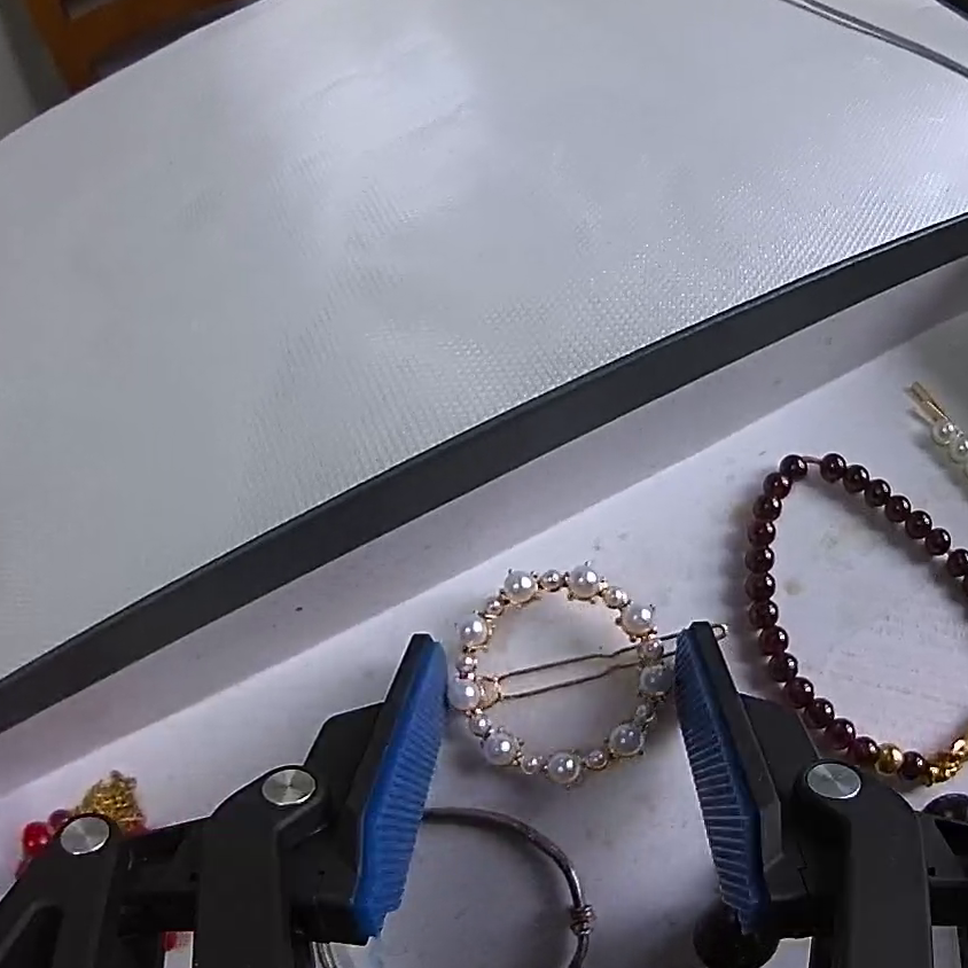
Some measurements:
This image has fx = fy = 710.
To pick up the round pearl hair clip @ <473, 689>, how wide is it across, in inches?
That'd be about 1.6 in.
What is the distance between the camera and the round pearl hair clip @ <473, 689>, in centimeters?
Approximately 12.4 cm.
